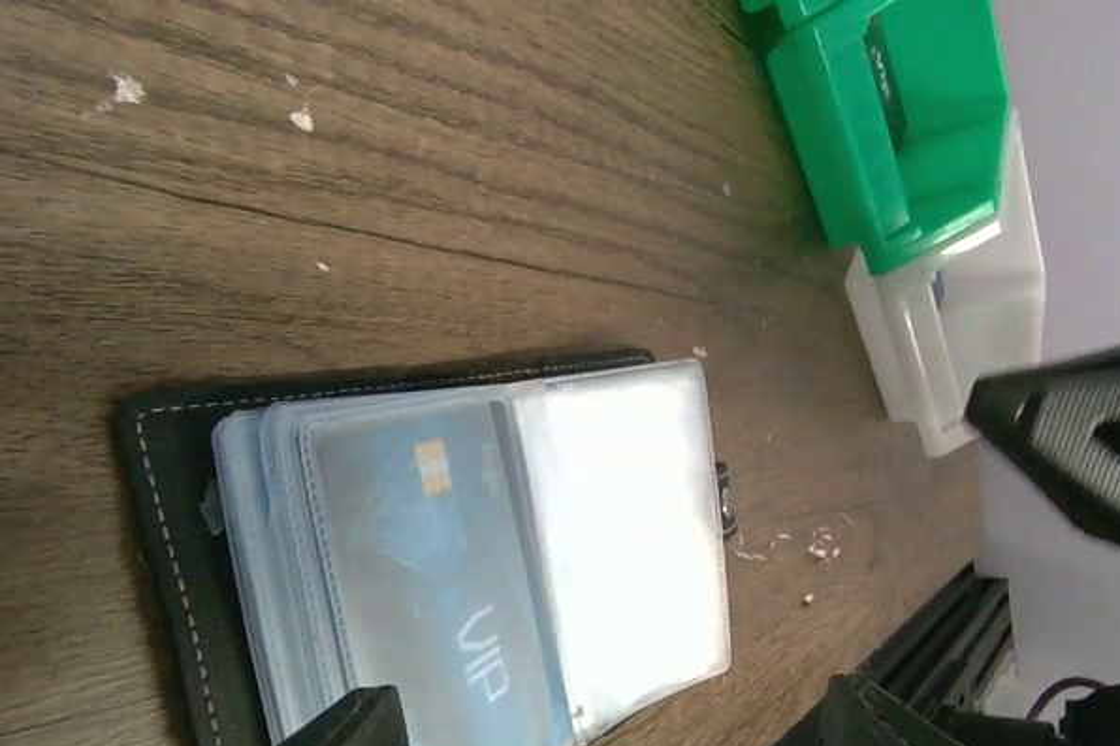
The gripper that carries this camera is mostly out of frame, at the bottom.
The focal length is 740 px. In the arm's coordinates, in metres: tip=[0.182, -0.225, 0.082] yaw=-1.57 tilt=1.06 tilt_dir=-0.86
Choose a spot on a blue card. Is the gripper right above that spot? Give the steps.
Blue card: pixel (443, 603)
Going straight down, the gripper lands at: (340, 689)
Error right in the picture: about 0.024 m
Error up in the picture: about 0.014 m
Picture right, in the arm's axes = (cos(yaw), sin(yaw)) = (cos(-1.57), sin(-1.57)) = (0.001, -1.000)
Picture up, in the arm's axes = (-sin(yaw), cos(yaw)) = (1.000, 0.001)
Move = error right * picture right + error up * picture up = 0.024 * (0.001, -1.000) + 0.014 * (1.000, 0.001) = (0.014, -0.024) m
Target = tip + move = (0.182, -0.225) + (0.014, -0.024) = (0.196, -0.249) m
Distance to move = sqrt(0.014^2 + (-0.024)^2) = 0.028 m
Lined up (within 0.02 m)? 0.028 >= 0.02, so no
